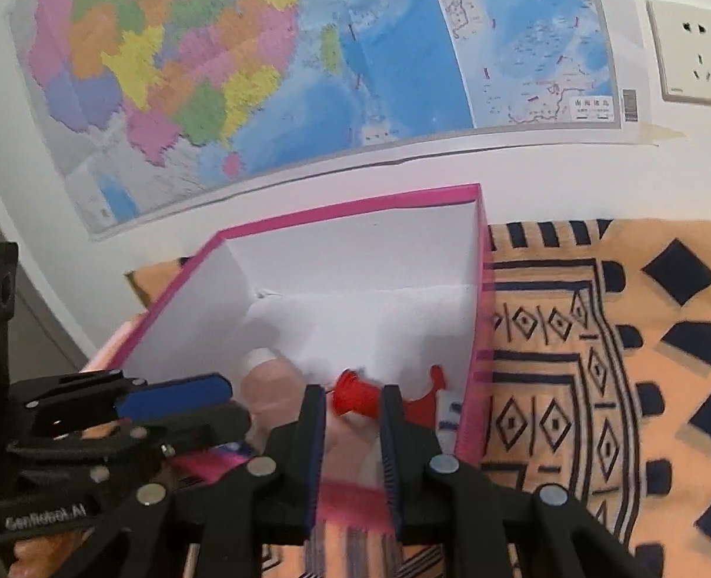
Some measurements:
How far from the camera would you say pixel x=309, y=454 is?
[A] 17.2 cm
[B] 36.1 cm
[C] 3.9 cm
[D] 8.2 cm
D
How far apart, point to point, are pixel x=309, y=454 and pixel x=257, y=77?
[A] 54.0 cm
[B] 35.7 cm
B
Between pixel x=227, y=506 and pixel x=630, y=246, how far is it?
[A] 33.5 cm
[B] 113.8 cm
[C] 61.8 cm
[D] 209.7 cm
A
